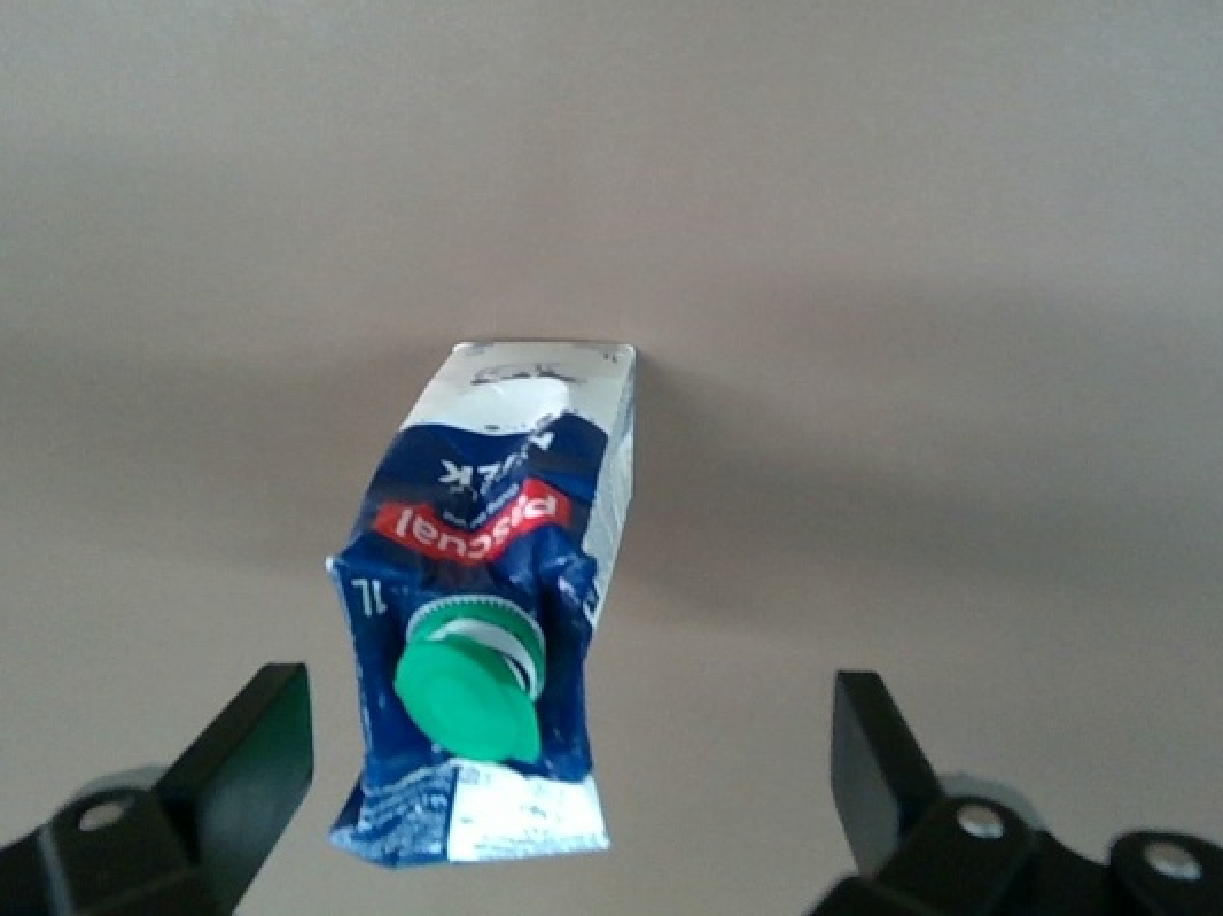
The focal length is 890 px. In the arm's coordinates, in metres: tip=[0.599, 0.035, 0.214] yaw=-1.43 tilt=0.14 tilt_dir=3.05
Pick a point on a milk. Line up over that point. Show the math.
Milk: pixel (492, 616)
Going straight down, the gripper lands at: (593, 596)
Offset right in the picture ≈ -0.021 m
Offset up in the picture ≈ 0.001 m
Picture right, in the arm's axes = (cos(yaw), sin(yaw)) = (cos(-1.43), sin(-1.43)) = (0.140, -0.990)
Picture up, in the arm's axes = (-sin(yaw), cos(yaw)) = (0.990, 0.140)
Move = offset right × picture right + offset up × picture up = -0.021 × (0.140, -0.990) + 0.001 × (0.990, 0.140) = (-0.002, 0.021) m
New position = tip + move = (0.599, 0.035) + (-0.002, 0.021) = (0.597, 0.056) m
Distance to move = √((-0.002)² + 0.021²) = 0.021 m
Lined up to begin with (within 0.02 m)? 0.021 ≥ 0.02, so no
